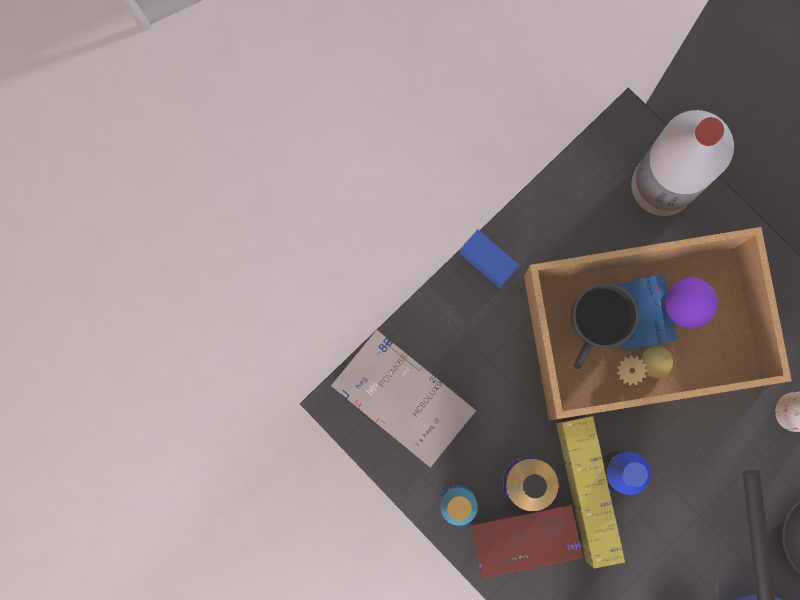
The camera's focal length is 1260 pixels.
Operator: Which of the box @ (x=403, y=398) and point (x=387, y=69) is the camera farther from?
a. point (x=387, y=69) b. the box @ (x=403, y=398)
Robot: a.
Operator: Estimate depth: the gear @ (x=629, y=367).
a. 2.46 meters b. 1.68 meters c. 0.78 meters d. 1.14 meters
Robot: b.
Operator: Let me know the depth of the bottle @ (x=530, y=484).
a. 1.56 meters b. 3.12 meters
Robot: a.
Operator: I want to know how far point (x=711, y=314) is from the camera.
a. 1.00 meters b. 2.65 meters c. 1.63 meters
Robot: c.
